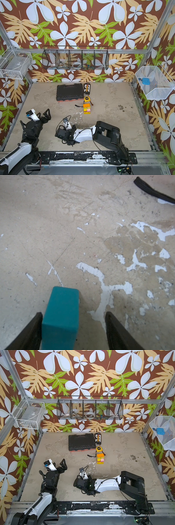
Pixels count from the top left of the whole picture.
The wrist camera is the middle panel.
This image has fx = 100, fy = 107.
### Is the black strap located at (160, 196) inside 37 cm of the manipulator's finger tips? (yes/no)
Yes

